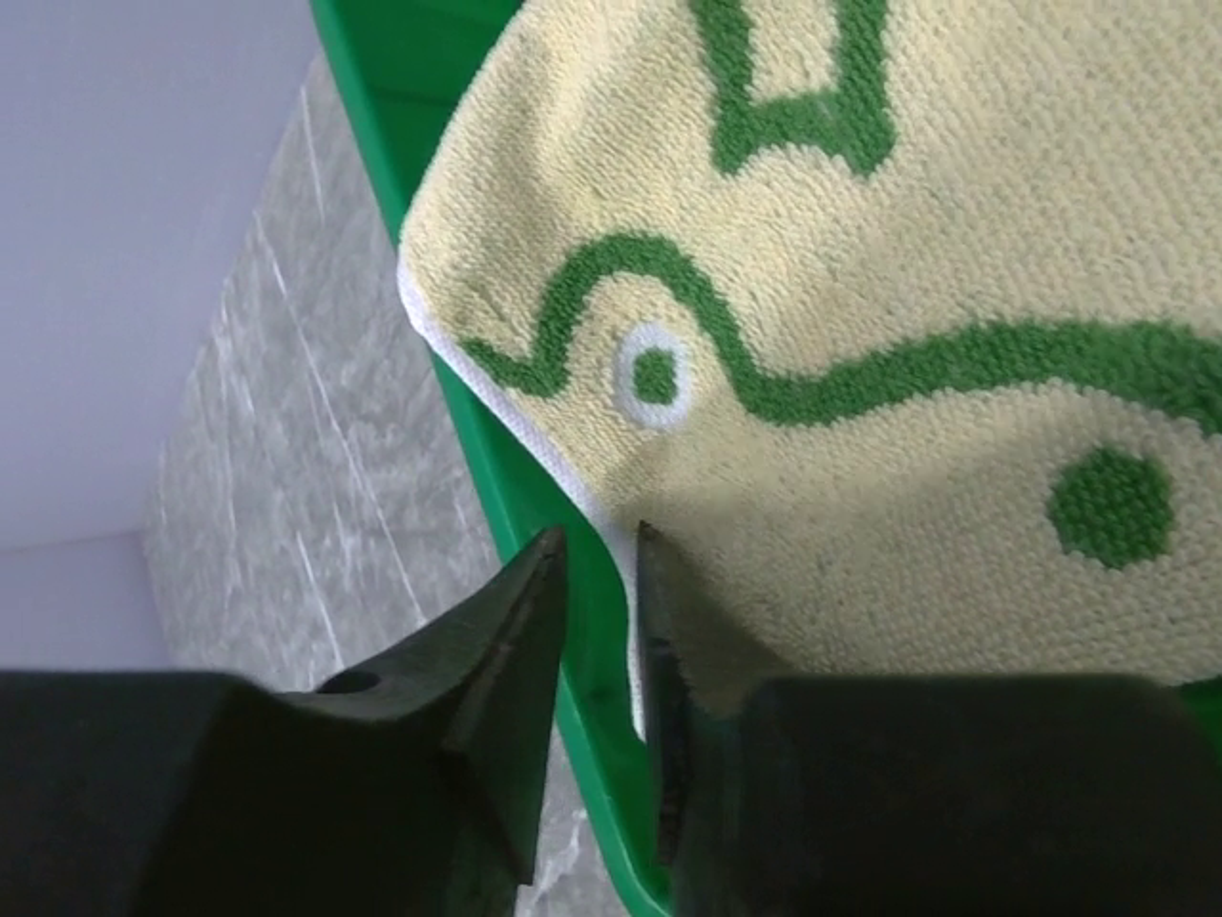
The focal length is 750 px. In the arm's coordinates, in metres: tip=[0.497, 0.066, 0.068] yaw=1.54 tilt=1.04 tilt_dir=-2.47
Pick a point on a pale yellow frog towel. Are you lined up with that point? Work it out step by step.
Pale yellow frog towel: pixel (837, 287)
Going straight down, the gripper lands at: (610, 545)
Offset right in the picture ≈ 0.053 m
Offset up in the picture ≈ 0.048 m
Picture right, in the arm's axes = (cos(yaw), sin(yaw)) = (cos(1.54), sin(1.54)) = (0.031, 1.000)
Picture up, in the arm's axes = (-sin(yaw), cos(yaw)) = (-1.000, 0.031)
Move = offset right × picture right + offset up × picture up = 0.053 × (0.031, 1.000) + 0.048 × (-1.000, 0.031) = (-0.046, 0.054) m
Goal = tip + move = (0.497, 0.066) + (-0.046, 0.054) = (0.451, 0.120) m
Distance to move = √((-0.046)² + 0.054²) = 0.071 m
Lined up (within 0.02 m)? 0.071 ≥ 0.02, so no
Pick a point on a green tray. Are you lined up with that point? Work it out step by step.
Green tray: pixel (405, 58)
Going straight down, the gripper lands at: (610, 545)
Offset right in the picture ≈ -0.073 m
Offset up in the picture ≈ 0.110 m
Picture right, in the arm's axes = (cos(yaw), sin(yaw)) = (cos(1.54), sin(1.54)) = (0.031, 1.000)
Picture up, in the arm's axes = (-sin(yaw), cos(yaw)) = (-1.000, 0.031)
Move = offset right × picture right + offset up × picture up = -0.073 × (0.031, 1.000) + 0.110 × (-1.000, 0.031) = (-0.112, -0.070) m
Goal = tip + move = (0.497, 0.066) + (-0.112, -0.070) = (0.385, -0.004) m
Distance to move = √((-0.112)² + (-0.070)²) = 0.132 m
Lined up (within 0.02 m)? 0.132 ≥ 0.02, so no
